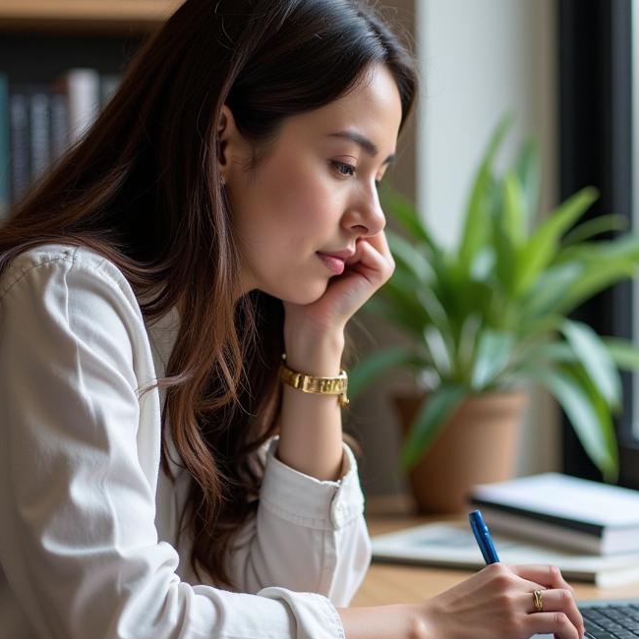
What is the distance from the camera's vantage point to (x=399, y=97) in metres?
1.34

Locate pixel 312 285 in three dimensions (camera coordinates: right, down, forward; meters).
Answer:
(-0.01, -0.03, 1.33)

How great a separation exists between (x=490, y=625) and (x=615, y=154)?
140 cm

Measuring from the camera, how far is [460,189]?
227cm

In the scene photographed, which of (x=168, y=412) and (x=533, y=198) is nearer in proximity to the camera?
(x=168, y=412)

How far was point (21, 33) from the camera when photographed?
255 cm

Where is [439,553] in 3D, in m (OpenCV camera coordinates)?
(0.15, 0.28, 1.57)

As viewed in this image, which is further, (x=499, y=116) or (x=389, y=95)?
(x=499, y=116)

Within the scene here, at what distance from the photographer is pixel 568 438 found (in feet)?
7.51

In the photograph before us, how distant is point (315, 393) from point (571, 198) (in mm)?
1121

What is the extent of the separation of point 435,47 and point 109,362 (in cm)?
139

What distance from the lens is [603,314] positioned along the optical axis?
2.32 meters

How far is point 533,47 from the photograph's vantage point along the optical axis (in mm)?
2335

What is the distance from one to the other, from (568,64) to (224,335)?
52.1 inches

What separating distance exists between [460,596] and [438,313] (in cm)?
98

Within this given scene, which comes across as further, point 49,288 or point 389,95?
point 389,95

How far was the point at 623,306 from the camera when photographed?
89.9 inches

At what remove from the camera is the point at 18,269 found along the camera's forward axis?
1.05 m

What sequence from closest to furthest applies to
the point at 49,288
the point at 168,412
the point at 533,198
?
the point at 49,288
the point at 168,412
the point at 533,198

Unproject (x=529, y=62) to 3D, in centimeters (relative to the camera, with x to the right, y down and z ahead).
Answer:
(37, -46, 233)

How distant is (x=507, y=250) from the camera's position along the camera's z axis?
6.36ft

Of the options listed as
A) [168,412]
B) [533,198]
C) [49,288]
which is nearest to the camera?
[49,288]

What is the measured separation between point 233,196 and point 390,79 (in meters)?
0.20
